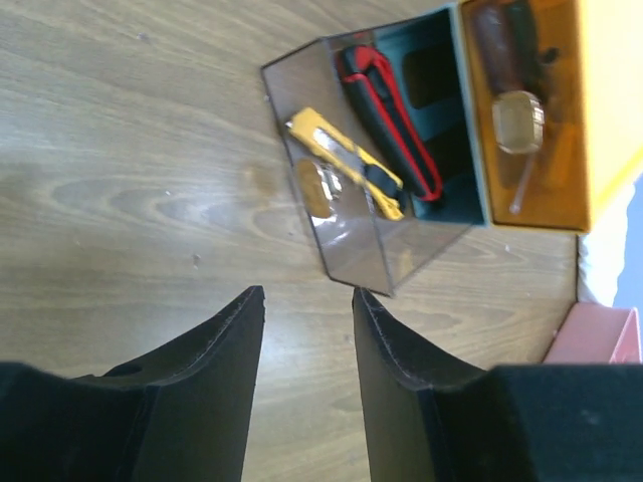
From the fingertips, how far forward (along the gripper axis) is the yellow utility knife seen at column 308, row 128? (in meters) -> It's 0.158 m.
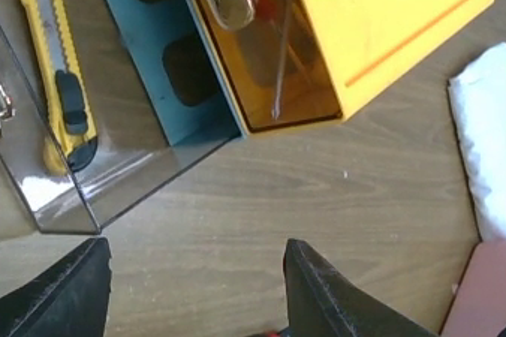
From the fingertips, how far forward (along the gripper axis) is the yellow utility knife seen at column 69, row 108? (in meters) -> It's 0.164 m.
